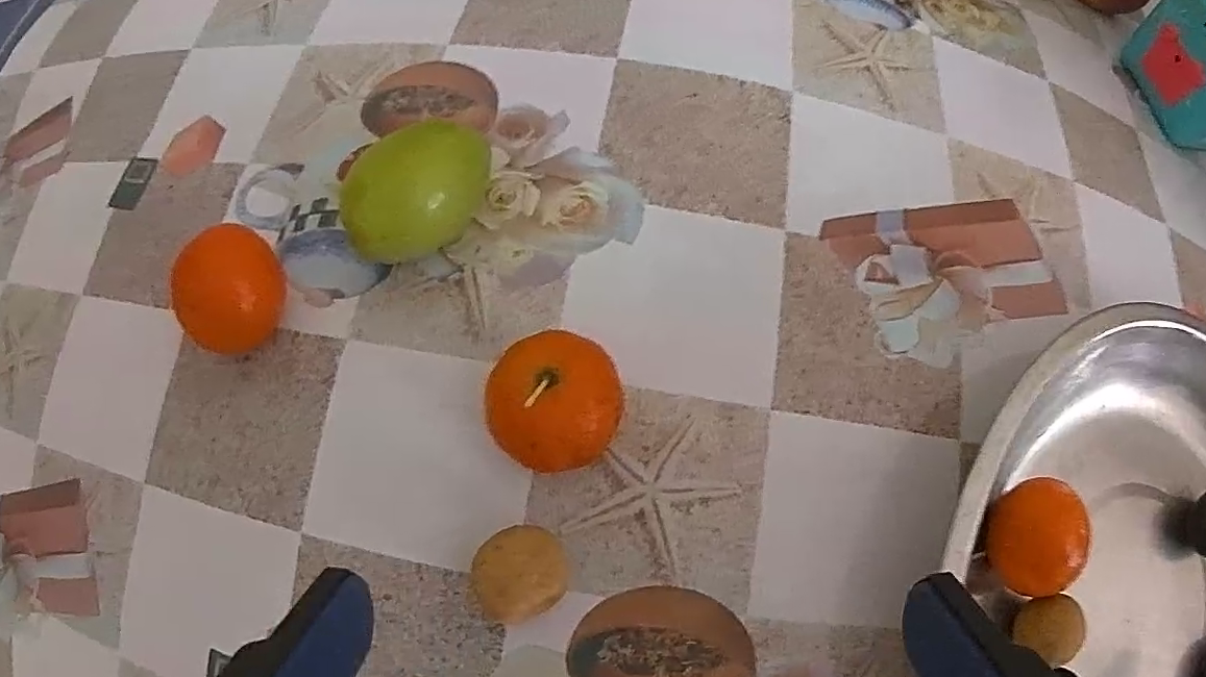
[request] Is the tangerine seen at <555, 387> too wide to grasp if the fingers open to 7 centimetres? Return a boolean.
[reply] False
[request] Toward the green fruit seen at <415, 185>, how far does the tangerine seen at <555, 387> need to go in each camera direction: left/right, up/down, forward/back?
[reply] 4.2 centimetres to the left, 5.7 centimetres up, 1.0 centimetres forward
